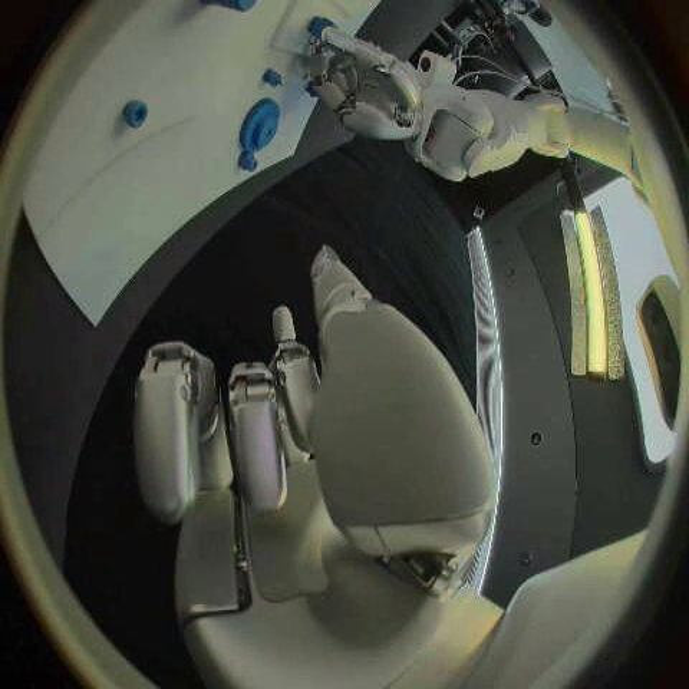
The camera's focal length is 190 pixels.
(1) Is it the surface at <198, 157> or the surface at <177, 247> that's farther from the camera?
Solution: the surface at <177, 247>
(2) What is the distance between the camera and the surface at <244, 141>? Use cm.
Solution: 16.3 cm
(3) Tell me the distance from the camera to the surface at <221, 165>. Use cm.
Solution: 16.8 cm
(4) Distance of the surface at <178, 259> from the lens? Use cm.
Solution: 20.8 cm
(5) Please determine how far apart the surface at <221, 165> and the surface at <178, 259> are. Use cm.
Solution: 12.1 cm
